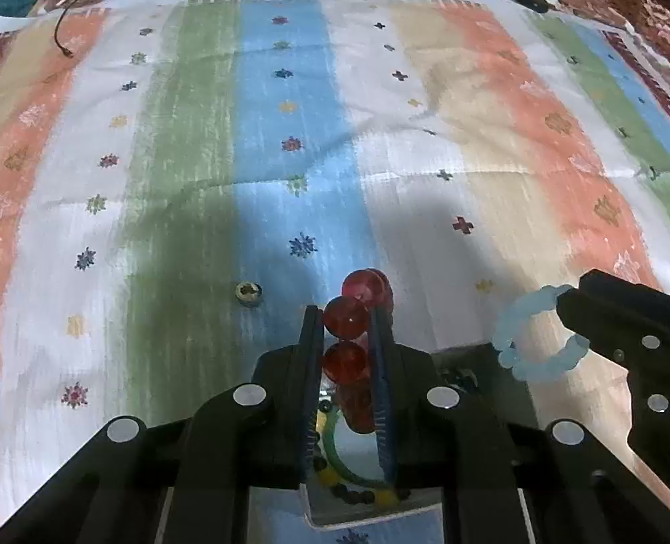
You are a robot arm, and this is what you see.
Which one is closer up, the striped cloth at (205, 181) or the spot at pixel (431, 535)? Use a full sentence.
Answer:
Weighing the striped cloth at (205, 181) against the spot at pixel (431, 535) for camera distance, the nearer is the spot at pixel (431, 535).
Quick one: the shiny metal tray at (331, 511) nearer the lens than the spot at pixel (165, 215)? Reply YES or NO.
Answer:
YES
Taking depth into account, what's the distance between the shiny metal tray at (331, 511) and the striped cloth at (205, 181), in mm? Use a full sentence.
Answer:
Between the shiny metal tray at (331, 511) and the striped cloth at (205, 181), the distance is 292 millimetres.
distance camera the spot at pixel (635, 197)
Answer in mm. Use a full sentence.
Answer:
The camera sees the spot at pixel (635, 197) at a depth of 398 millimetres.
